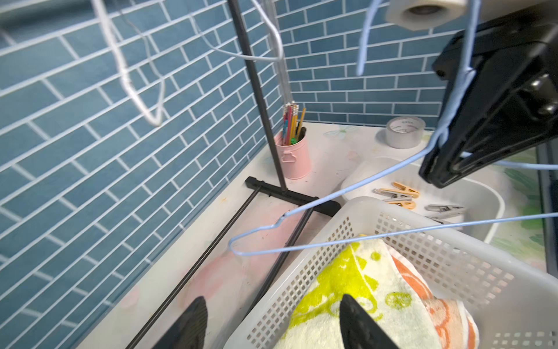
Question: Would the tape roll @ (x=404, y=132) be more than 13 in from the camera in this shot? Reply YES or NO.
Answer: YES

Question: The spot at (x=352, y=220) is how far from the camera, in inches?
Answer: About 13.9 in from the camera.

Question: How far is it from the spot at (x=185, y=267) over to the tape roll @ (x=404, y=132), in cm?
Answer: About 66.7 cm.

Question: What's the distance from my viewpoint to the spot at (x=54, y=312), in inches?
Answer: That's 16.0 in.

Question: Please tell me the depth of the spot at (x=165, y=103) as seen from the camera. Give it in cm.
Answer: 49.5 cm.

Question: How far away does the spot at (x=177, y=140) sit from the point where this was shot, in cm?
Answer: The camera is 53.7 cm from the spot at (x=177, y=140).

